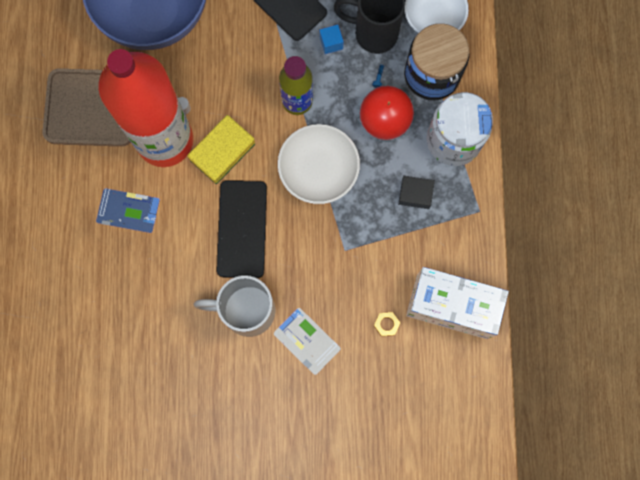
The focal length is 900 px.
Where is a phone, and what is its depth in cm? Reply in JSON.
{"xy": [241, 229], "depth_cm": 132.3}
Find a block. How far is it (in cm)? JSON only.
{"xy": [331, 39], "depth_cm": 135.2}
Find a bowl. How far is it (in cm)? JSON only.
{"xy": [436, 13], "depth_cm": 138.7}
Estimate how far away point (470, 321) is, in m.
1.229
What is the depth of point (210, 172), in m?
1.318
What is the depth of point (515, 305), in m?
2.193
